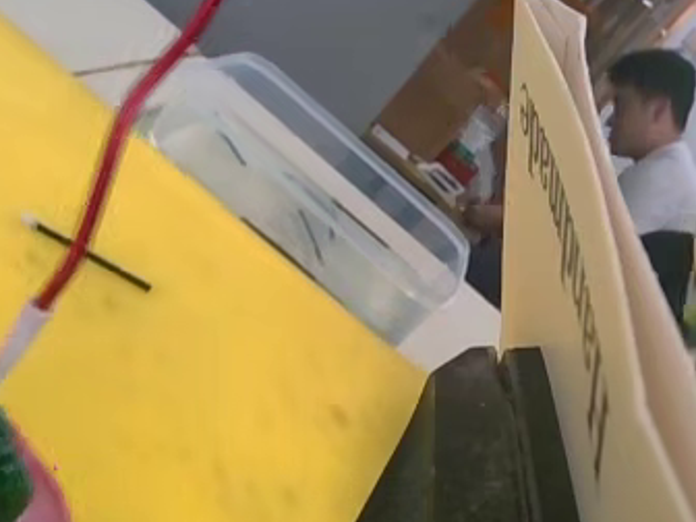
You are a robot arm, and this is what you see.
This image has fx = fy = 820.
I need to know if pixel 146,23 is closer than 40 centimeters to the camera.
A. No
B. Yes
A.
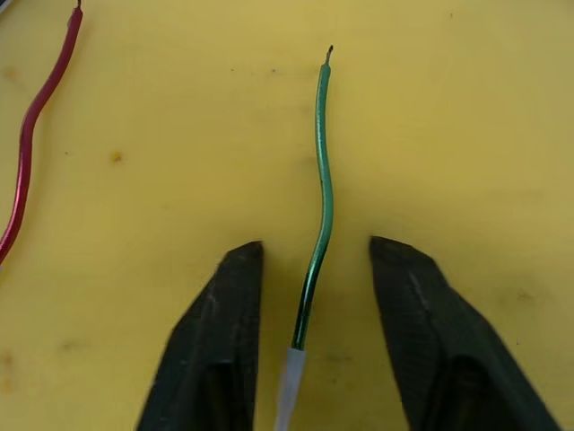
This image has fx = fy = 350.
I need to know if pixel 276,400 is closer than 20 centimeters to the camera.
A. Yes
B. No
A.
